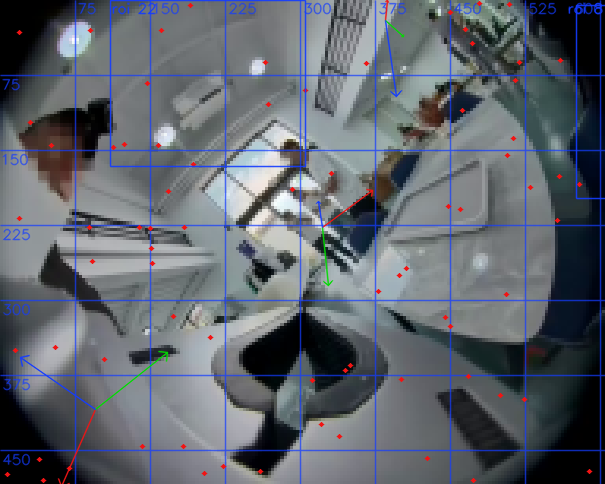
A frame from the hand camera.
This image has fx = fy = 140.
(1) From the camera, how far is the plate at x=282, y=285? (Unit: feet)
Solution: 0.7
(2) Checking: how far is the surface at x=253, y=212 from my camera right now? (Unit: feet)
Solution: 12.5
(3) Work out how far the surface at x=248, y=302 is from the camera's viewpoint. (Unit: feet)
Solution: 10.8
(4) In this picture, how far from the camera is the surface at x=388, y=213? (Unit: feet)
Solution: 2.5
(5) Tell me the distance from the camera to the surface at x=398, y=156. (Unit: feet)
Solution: 10.2
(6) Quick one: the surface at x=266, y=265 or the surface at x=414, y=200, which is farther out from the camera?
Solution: surface at x=266, y=265
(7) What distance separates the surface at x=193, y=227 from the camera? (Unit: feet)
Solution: 11.2
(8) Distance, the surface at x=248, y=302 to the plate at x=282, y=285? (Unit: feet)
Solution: 12.3
